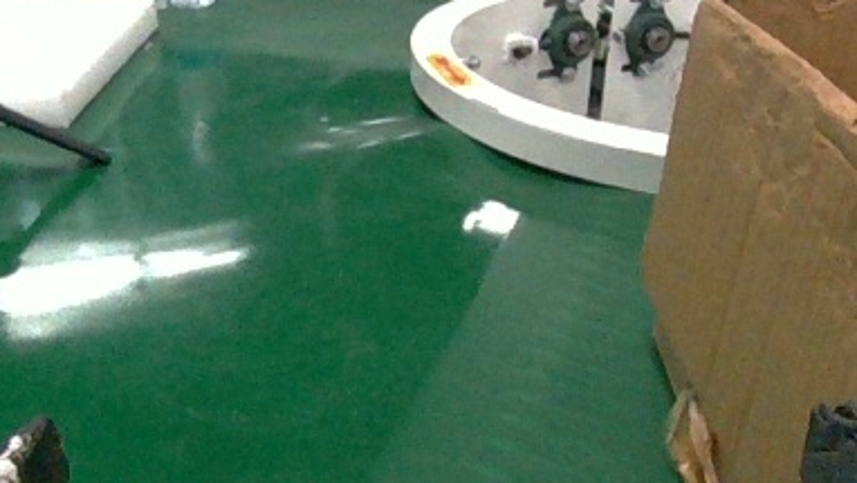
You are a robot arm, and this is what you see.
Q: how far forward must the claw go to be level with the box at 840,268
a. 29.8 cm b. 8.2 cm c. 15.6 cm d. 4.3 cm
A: c
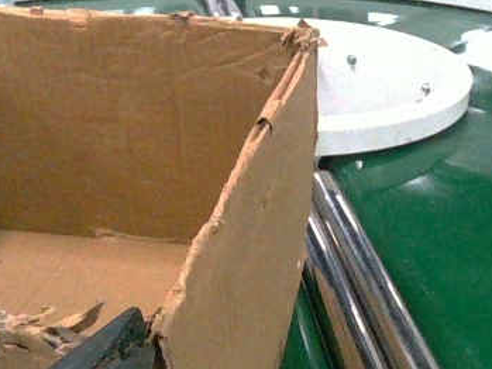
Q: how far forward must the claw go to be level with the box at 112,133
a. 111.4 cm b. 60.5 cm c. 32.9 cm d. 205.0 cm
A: c
